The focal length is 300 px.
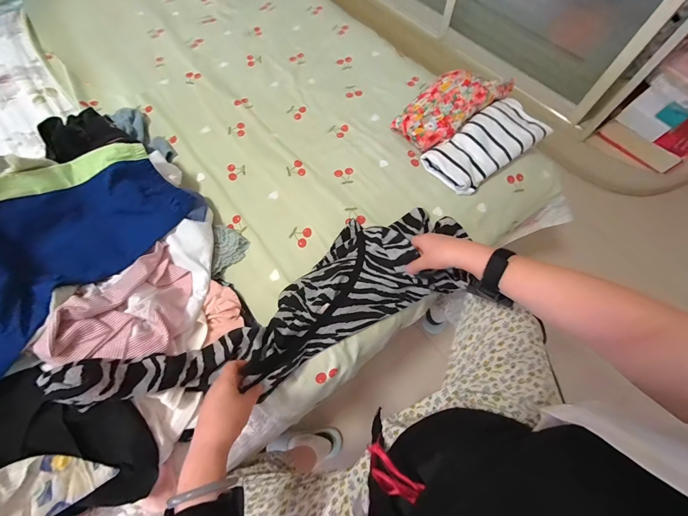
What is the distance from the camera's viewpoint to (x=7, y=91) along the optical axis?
82.4cm

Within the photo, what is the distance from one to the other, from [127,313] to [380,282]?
0.404m

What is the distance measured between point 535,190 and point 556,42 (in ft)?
2.991

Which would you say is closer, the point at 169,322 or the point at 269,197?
the point at 169,322

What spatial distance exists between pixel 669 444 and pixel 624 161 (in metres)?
1.519

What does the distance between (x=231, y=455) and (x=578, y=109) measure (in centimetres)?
163.2

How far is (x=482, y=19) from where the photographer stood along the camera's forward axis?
1.306 meters

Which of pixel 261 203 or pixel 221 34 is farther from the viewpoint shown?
pixel 221 34

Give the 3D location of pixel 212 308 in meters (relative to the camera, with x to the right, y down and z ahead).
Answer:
(-0.232, 0.089, 0.525)

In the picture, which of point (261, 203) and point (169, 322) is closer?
point (169, 322)

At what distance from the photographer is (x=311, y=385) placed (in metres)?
0.542

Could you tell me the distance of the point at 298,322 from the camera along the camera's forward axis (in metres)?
0.525

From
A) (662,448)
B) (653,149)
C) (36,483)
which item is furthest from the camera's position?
(653,149)

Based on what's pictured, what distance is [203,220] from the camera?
592mm

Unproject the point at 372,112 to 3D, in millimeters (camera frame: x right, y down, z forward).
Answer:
(74, -382, 778)

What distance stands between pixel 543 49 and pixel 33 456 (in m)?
1.851

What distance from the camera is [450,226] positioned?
60.7 centimetres

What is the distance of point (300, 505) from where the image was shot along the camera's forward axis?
0.465 m

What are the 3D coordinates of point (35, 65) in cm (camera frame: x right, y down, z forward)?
(-89.2, -55.5, 85.9)

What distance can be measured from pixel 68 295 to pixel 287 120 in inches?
23.28

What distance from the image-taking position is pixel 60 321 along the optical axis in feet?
1.280

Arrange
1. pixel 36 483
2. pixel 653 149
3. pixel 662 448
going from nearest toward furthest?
pixel 662 448 → pixel 36 483 → pixel 653 149

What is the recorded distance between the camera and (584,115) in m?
1.202
